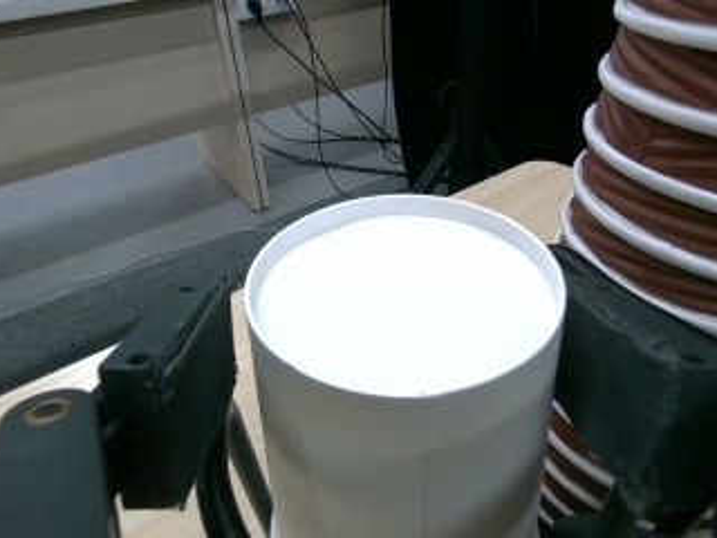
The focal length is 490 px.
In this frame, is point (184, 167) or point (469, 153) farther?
point (184, 167)

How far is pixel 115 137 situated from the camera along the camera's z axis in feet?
4.342

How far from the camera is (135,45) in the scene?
1.224 meters

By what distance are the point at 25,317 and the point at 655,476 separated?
1609 millimetres

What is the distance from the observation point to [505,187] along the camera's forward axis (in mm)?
419

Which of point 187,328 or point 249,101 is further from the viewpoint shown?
point 249,101

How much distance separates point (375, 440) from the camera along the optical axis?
69 mm

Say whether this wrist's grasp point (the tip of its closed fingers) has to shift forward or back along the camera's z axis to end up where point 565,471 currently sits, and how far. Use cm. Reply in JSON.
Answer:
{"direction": "forward", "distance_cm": 5.1}

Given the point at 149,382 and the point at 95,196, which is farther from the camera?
the point at 95,196

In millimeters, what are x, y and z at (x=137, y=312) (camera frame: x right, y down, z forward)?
(-615, 122, 1340)

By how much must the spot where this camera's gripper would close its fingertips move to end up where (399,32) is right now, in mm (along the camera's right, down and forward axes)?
(102, -635, 1175)

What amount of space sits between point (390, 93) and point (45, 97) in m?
1.086

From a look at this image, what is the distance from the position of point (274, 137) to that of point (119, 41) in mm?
741

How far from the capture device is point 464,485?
0.072m

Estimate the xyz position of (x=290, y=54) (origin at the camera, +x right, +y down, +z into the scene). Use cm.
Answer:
(-20.0, -62.6, 141.6)

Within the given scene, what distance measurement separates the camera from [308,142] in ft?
6.408

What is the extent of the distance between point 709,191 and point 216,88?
4.790 feet

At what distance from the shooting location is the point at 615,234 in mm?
121

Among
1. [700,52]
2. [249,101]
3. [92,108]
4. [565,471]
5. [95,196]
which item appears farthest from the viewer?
[95,196]

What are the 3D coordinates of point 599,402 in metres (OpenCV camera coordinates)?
(0.038, 0.021, 0.077)

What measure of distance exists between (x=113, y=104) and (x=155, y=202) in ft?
1.800

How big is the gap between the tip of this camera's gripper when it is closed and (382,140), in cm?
185.4

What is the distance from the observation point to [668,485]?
0.067m

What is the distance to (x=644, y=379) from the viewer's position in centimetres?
6.8

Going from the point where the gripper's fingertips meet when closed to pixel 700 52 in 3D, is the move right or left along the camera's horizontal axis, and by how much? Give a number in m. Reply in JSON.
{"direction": "right", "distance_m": 0.057}

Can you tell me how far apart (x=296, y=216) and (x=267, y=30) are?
0.581 meters

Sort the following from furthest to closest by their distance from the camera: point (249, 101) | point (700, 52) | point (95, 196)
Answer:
point (95, 196) > point (249, 101) > point (700, 52)
